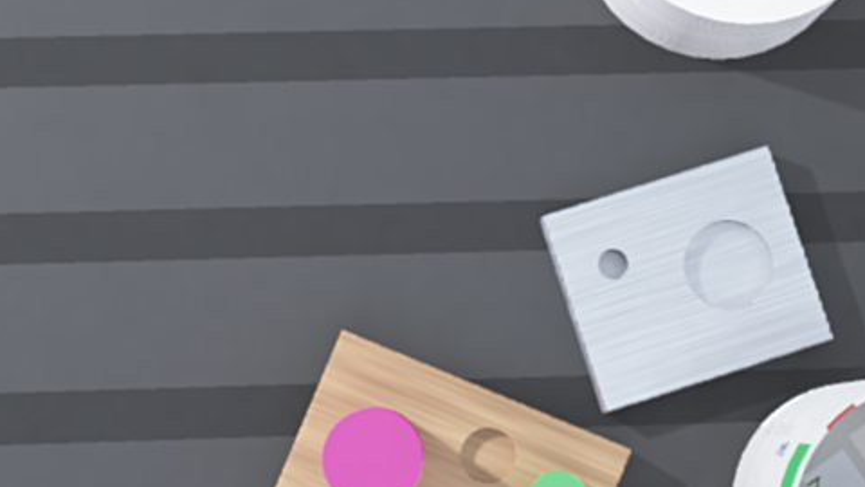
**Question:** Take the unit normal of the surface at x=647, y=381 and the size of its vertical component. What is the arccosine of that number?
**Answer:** ~0°

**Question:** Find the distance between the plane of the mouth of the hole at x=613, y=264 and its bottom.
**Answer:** ~1.0 centimetres

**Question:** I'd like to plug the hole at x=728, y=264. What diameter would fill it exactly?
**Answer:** ~3.0 centimetres

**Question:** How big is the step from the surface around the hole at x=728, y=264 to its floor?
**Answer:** ~0.4 centimetres

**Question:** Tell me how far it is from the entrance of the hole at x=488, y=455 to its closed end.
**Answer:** ~0.4 centimetres

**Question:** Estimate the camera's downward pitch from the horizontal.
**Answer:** ~84°

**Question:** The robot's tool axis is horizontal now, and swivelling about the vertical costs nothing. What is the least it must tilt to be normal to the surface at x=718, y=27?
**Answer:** ~1°

